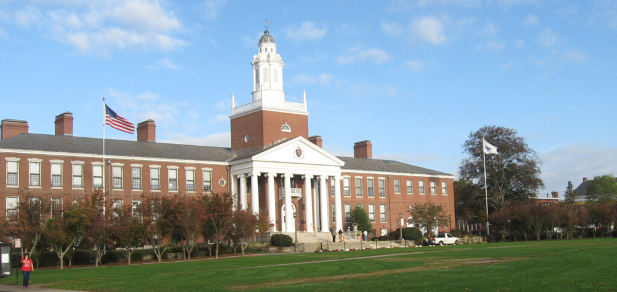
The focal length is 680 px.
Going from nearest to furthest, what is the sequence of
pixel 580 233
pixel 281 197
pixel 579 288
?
pixel 579 288 < pixel 281 197 < pixel 580 233

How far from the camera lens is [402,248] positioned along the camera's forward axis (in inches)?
1949

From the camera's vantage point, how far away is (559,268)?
2320cm

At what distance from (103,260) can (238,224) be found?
366 inches

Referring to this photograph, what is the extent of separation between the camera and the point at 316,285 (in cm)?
2127

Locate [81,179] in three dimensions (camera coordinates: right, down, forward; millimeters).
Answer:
(-17681, 2630, 52969)

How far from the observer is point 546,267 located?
24.2m

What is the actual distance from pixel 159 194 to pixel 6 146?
459 inches

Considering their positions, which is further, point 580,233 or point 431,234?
point 580,233

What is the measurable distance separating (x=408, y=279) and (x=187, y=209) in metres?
25.8

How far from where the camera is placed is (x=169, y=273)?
97.7 ft

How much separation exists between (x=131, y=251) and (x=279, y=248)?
11335 mm

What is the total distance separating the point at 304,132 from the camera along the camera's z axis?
6562 cm

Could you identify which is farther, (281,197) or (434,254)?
(281,197)

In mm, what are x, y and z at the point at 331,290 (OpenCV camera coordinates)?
(656, 4196, 19719)

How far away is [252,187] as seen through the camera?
58.4m

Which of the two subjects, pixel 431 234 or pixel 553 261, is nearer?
pixel 553 261

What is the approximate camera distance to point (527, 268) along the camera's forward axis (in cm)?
2397

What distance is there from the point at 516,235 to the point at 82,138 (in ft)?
148

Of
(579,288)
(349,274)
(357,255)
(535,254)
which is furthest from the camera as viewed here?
(357,255)

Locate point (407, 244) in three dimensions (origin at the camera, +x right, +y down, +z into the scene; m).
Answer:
(8.46, 8.44, 58.38)

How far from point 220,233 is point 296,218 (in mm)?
8661

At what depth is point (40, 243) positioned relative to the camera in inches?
1582
